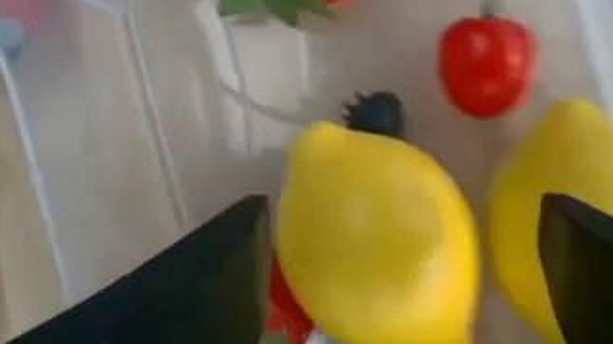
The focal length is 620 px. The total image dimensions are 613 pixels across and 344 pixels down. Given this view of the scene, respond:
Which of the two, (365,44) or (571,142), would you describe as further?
(365,44)

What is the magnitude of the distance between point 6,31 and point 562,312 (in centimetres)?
13.0

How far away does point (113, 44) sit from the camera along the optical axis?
0.534 feet

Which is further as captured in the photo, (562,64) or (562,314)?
(562,64)

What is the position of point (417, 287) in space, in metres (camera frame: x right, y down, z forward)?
(0.020, 0.020, 0.112)

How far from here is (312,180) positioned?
0.12 m

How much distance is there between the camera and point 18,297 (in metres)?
0.17

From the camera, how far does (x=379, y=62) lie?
0.16 metres

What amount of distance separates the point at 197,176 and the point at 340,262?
0.202ft

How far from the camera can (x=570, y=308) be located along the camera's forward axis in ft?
0.30

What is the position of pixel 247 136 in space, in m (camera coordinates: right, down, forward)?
(-0.015, -0.009, 0.161)

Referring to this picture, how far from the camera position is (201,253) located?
84 millimetres

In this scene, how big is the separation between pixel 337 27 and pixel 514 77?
4.7cm

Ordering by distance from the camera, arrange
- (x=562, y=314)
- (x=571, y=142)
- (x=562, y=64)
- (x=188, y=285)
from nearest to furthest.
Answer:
(x=188, y=285) → (x=562, y=314) → (x=571, y=142) → (x=562, y=64)

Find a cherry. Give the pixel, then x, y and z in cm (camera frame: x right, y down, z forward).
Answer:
(484, 65), at (3.9, -2.3, 13.3)

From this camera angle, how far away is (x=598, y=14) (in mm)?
149

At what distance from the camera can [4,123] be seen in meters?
0.17

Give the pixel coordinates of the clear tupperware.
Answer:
(25, 119)

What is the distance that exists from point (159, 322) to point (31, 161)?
0.12 meters
